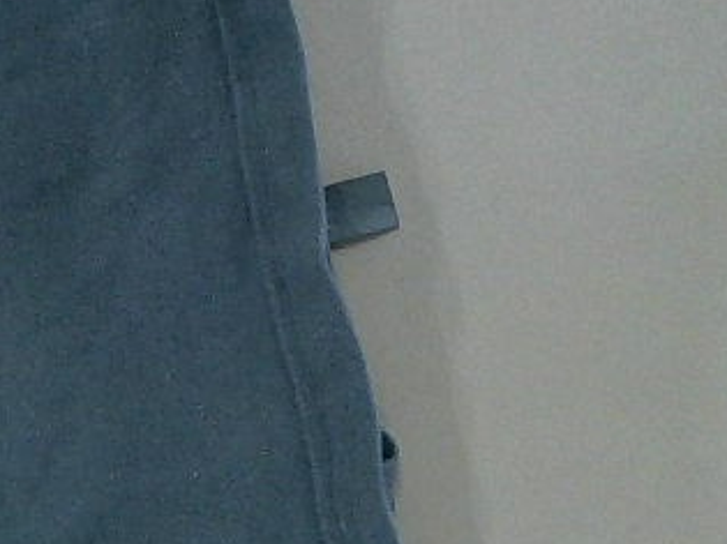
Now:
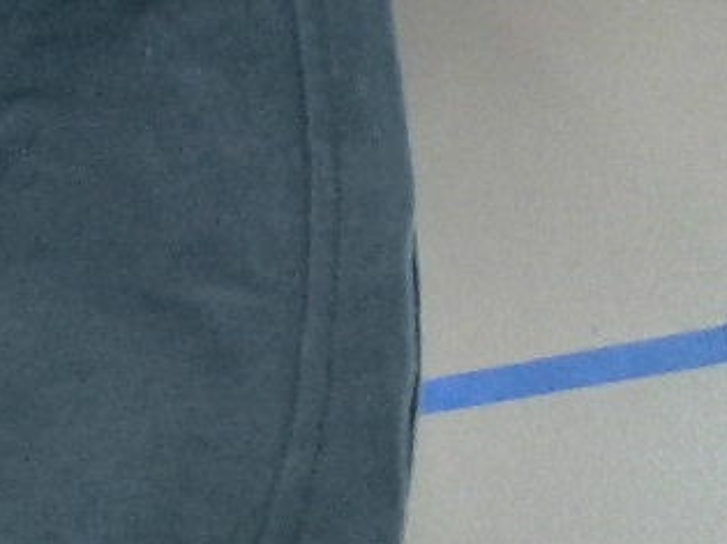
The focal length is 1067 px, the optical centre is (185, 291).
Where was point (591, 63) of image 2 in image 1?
out of view
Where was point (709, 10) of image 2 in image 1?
out of view
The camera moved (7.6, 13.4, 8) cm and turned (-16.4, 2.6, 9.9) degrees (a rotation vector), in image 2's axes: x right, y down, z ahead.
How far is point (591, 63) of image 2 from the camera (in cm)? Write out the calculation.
In image 1: out of view, so can't triangulate
Depth ≈ 24.2 cm
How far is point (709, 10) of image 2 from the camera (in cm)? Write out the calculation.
In image 1: out of view, so can't triangulate
Depth ≈ 23.4 cm
